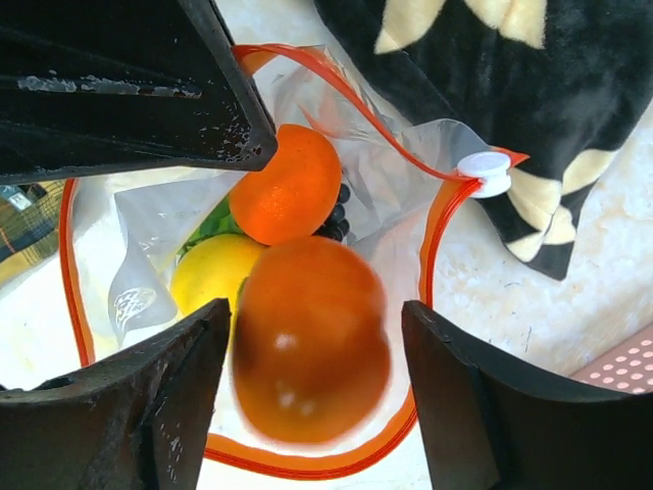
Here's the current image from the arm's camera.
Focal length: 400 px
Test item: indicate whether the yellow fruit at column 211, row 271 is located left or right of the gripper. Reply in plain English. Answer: Horizontally, the yellow fruit at column 211, row 271 is offset from the gripper to the left.
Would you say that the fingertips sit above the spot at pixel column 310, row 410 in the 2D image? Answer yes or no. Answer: Yes.
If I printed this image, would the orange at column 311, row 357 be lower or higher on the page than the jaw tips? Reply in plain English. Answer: In the image, the orange at column 311, row 357 appears lower than the jaw tips.
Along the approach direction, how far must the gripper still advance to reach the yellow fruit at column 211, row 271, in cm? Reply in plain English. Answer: In the gripper's forward direction, the gap from the tips to the yellow fruit at column 211, row 271 measures 6.8 centimetres.
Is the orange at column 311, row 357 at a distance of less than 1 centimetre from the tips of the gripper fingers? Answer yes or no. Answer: no
